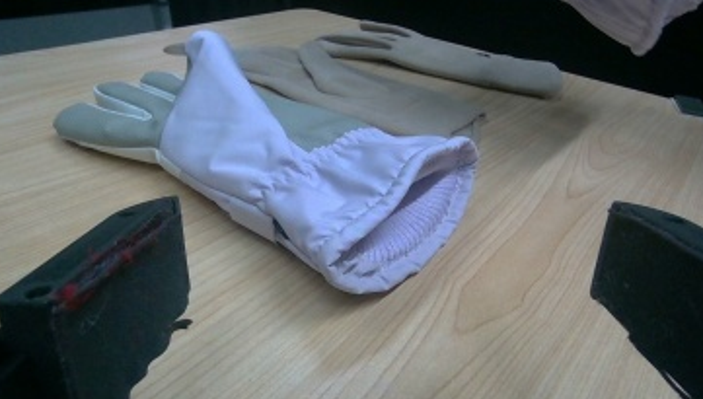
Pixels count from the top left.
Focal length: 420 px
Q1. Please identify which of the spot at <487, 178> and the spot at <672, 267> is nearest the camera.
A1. The spot at <672, 267>

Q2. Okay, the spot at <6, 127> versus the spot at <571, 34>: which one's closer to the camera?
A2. The spot at <6, 127>

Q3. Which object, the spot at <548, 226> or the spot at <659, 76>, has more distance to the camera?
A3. The spot at <659, 76>

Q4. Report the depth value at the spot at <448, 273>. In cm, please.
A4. 18.6 centimetres

